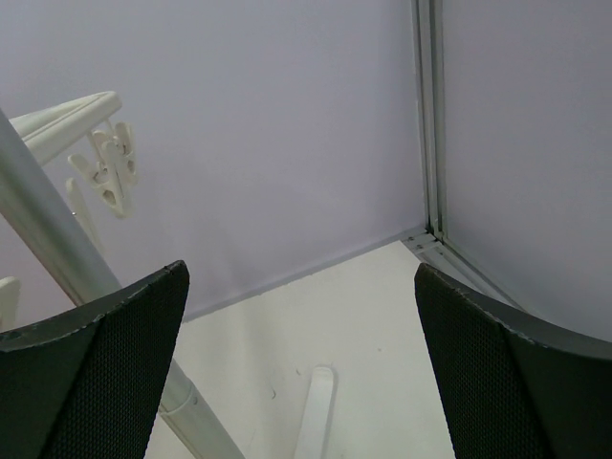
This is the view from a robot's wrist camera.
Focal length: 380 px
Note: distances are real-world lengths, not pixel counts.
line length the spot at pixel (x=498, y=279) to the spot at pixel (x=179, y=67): 56.7 centimeters
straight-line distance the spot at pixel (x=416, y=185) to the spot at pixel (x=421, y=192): 2.1 centimeters
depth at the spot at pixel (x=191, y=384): 20.9 centimeters
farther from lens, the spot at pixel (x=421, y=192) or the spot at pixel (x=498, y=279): the spot at pixel (x=421, y=192)
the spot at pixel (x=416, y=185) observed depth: 68.5 centimeters
